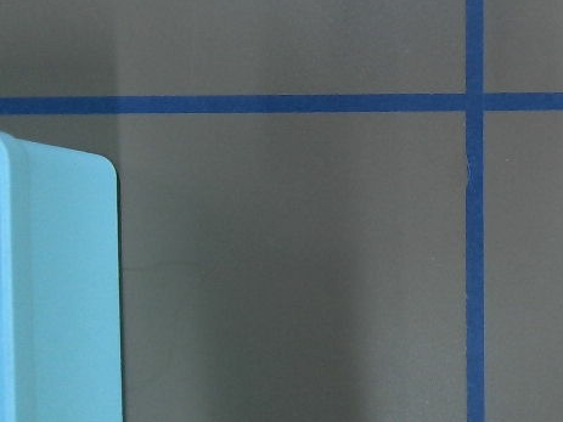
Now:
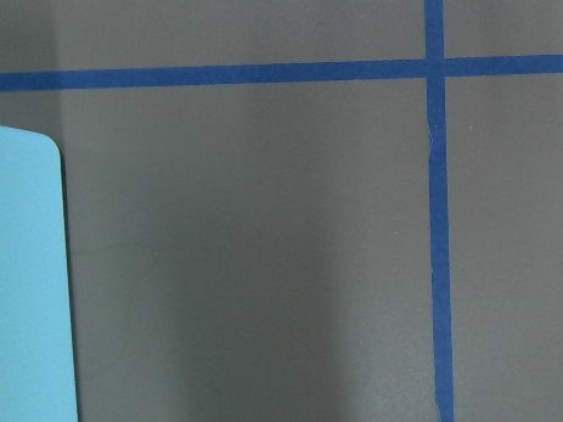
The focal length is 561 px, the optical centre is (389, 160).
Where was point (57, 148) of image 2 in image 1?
[114, 170]
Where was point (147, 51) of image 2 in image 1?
[202, 80]
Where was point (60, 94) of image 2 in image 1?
[118, 118]
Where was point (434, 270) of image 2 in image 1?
[468, 296]
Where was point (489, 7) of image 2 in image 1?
[527, 46]
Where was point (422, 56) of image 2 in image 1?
[462, 90]
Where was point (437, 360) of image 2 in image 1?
[469, 384]
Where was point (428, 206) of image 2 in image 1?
[464, 234]
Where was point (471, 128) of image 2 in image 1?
[507, 160]
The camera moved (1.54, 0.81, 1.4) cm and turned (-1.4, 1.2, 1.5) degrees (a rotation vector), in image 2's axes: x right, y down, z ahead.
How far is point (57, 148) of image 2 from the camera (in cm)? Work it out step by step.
In image 1: (114, 170)
Lens distortion: small
Corrected for the turn = (114, 170) rotated by (1.4, -1.2, -1.5) degrees = (100, 164)
Parallax in x = 100 - 57 = 43 px
Pixels from centre = 100 - 389 = -289 px
Depth = (focal length * move right - pixels from centre * move ahead) / parallax = (561 * 1.54 - (-289) * 1.4) / 43 = (863.94 - (-404.6)) / 43 = 1268.54 / 43 = 29.5 cm
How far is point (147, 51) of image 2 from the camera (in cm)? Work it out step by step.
In image 1: (202, 80)
Lens distortion: small
Corrected for the turn = (202, 80) rotated by (1.4, -1.2, -1.5) degrees = (186, 70)
Parallax in x = 186 - 147 = 39 px
Pixels from centre = 186 - 389 = -203 px
Depth = (focal length * move right - pixels from centre * move ahead) / parallax = (561 * 1.54 - (-203) * 1.4) / 39 = (863.94 - (-284.2)) / 39 = 1148.14 / 39 = 29.4 cm
